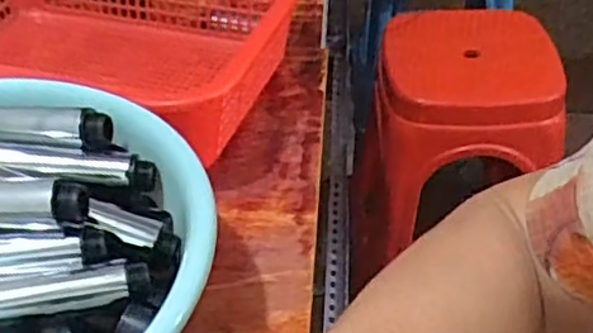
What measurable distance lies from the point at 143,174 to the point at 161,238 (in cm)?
4.9

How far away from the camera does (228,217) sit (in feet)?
1.771

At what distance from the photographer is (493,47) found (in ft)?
3.623

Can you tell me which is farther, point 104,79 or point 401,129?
point 401,129

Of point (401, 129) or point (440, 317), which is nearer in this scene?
point (440, 317)

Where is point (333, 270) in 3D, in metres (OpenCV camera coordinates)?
(0.064, 0.176, 1.228)

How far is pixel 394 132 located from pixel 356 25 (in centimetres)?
59.0

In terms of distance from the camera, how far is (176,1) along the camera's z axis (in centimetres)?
71.7

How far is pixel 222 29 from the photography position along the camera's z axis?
715mm

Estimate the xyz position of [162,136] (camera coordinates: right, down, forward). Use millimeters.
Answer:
(-82, -18, 467)

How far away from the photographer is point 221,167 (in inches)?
23.03

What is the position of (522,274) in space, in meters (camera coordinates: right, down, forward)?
(0.092, 0.044, 0.290)

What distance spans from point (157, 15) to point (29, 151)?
31.2 cm

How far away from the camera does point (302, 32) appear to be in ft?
2.392

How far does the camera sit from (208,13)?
71.1 cm

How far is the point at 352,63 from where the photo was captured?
156.8cm

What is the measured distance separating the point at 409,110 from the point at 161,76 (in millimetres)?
438

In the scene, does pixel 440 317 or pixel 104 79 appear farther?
pixel 104 79

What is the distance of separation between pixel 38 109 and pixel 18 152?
3.1cm

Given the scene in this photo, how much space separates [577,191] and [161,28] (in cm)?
53.0

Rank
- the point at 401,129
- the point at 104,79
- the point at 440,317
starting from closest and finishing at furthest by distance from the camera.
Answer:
the point at 440,317 < the point at 104,79 < the point at 401,129

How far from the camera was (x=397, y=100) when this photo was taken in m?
1.032

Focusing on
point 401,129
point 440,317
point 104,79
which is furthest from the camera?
point 401,129
